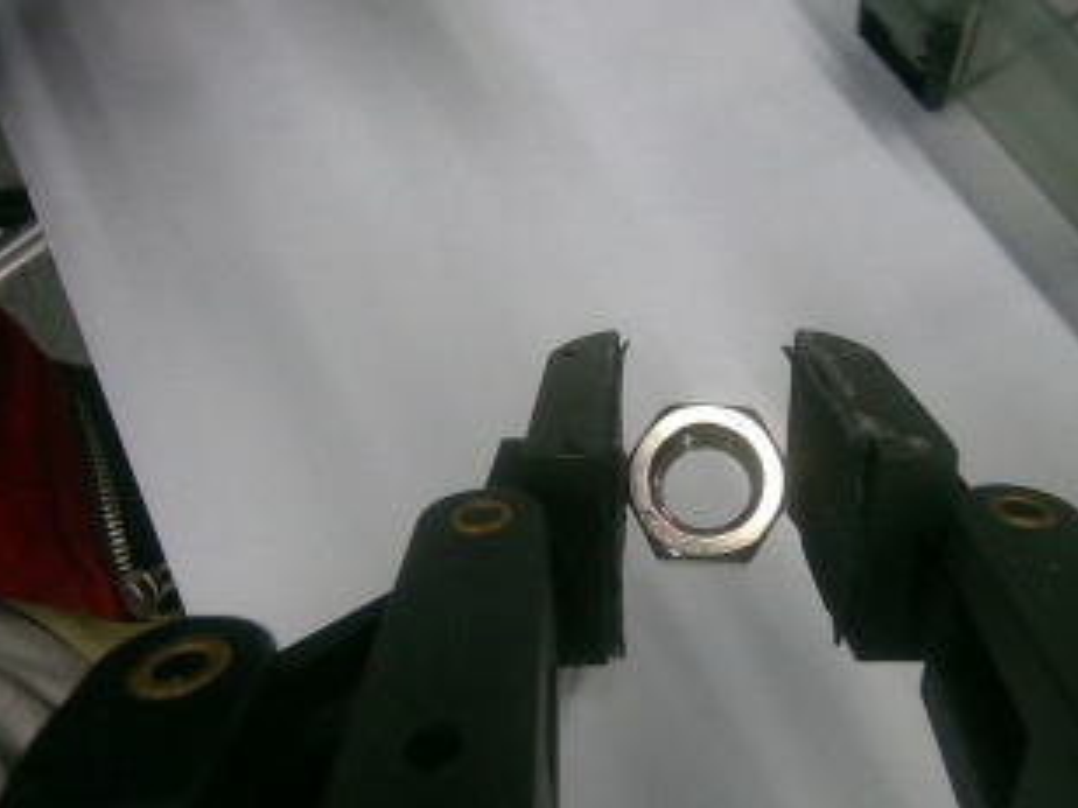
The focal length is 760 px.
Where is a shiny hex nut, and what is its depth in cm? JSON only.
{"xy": [694, 428], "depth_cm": 9.0}
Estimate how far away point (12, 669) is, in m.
0.216
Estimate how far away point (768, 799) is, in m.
0.144
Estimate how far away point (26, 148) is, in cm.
22.1
